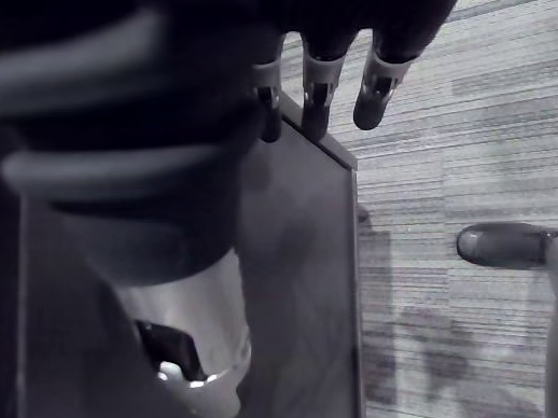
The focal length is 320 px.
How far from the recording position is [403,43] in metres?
0.105

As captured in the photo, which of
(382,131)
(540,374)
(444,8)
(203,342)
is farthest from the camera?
(382,131)

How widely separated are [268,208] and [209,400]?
0.138 metres

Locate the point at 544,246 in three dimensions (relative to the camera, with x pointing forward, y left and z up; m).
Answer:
(0.463, -0.375, -0.053)

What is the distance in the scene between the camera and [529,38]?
1.727 feet

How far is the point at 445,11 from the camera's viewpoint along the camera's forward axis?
8.6cm

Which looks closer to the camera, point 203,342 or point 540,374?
point 203,342

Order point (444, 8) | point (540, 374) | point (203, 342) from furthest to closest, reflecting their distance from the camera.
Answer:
point (540, 374)
point (444, 8)
point (203, 342)

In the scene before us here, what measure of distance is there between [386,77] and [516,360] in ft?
1.765

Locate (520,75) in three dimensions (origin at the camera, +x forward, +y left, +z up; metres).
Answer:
(0.525, -0.383, 0.210)

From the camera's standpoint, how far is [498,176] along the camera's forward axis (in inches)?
20.45

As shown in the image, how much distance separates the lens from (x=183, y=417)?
0.318ft

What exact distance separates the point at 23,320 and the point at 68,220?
0.116ft

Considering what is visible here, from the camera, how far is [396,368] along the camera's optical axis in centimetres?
55.0

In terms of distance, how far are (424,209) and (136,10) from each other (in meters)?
0.583

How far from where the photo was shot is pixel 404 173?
0.583m

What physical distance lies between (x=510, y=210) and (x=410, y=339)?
10.18 inches

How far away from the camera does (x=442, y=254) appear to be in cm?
54.0

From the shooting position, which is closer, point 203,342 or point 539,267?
point 203,342

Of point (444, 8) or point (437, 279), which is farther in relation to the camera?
point (437, 279)

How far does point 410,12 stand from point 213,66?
0.200 feet

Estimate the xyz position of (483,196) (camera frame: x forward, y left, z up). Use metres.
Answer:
(0.525, -0.325, 0.019)

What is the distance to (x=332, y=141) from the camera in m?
0.303
